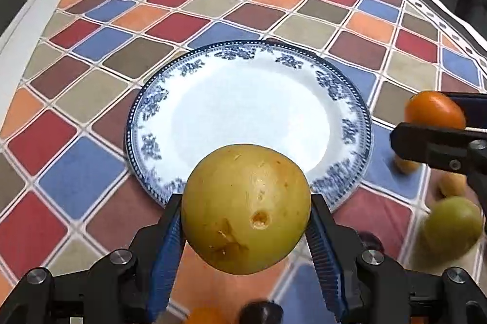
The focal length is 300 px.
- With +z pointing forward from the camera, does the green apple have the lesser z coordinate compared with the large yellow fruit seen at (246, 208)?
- No
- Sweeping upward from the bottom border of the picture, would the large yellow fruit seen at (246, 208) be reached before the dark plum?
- No
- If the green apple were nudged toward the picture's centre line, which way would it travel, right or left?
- Left
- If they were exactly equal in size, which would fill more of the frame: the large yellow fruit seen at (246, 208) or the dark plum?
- The large yellow fruit
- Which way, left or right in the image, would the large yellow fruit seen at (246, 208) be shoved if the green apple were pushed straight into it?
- Left
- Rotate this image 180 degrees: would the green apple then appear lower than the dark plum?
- Yes
